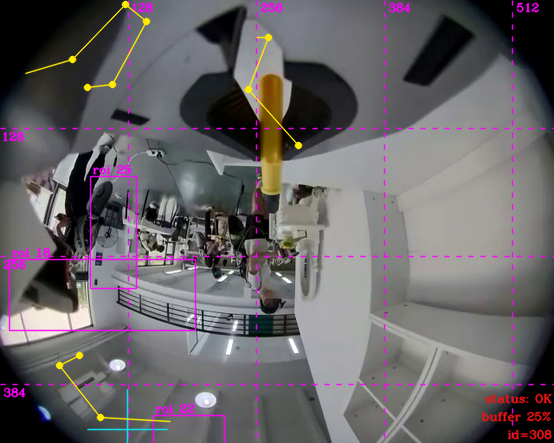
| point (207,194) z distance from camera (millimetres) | 2366 |
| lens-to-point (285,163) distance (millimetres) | 400 |
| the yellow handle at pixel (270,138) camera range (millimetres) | 96 |
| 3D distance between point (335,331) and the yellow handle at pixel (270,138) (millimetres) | 1325 |
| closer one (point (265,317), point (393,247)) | point (393,247) |
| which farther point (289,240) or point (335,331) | point (289,240) |
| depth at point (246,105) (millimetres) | 83 |
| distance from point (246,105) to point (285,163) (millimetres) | 336 |
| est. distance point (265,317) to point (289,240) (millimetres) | 3132 |
